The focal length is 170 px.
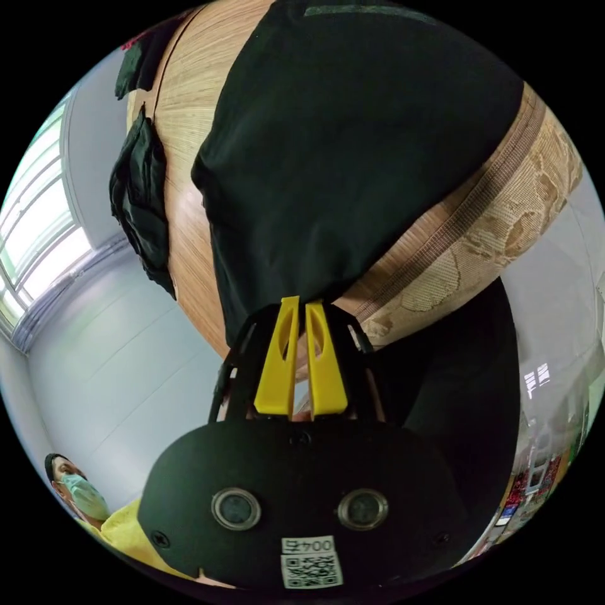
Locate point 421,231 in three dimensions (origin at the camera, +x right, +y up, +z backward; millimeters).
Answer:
(114, 73, -138)

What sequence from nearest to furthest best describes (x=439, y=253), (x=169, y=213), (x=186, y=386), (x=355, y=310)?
1. (x=439, y=253)
2. (x=355, y=310)
3. (x=169, y=213)
4. (x=186, y=386)

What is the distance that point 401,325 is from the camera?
0.218m

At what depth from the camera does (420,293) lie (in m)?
0.175

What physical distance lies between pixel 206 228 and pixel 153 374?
1.671 meters

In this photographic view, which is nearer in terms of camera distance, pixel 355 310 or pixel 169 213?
pixel 355 310

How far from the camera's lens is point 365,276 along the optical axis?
0.206m

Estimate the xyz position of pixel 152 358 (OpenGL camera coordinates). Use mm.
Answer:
(-1436, -483, -1256)

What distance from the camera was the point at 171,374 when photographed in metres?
1.264

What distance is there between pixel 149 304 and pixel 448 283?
2244 mm

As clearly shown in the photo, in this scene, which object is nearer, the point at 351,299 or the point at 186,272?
the point at 351,299

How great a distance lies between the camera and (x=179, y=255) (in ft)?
1.771

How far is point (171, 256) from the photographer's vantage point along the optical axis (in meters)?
0.621

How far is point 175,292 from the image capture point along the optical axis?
0.920 meters

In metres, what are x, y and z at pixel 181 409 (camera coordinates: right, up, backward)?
(-1.069, -0.891, -1.158)

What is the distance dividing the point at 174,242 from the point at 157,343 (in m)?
1.399

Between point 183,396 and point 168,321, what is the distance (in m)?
0.769

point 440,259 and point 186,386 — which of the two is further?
point 186,386

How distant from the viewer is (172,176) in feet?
0.956

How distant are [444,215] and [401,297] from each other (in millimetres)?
105

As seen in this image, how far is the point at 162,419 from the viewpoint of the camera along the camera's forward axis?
3.409ft

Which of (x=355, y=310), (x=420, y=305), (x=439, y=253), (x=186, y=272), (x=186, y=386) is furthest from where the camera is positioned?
(x=186, y=386)

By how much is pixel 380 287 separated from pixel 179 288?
1.007 metres
